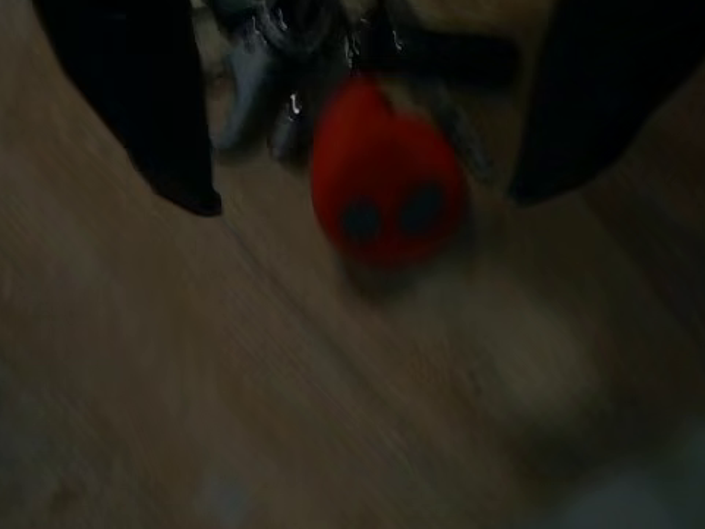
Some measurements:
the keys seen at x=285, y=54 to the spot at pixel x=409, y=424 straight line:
4.4 inches
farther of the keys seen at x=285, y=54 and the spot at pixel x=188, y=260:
the spot at pixel x=188, y=260
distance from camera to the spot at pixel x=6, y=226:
6.9 inches
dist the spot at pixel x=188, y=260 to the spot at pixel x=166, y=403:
1.9 inches
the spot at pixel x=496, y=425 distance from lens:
6.8 inches
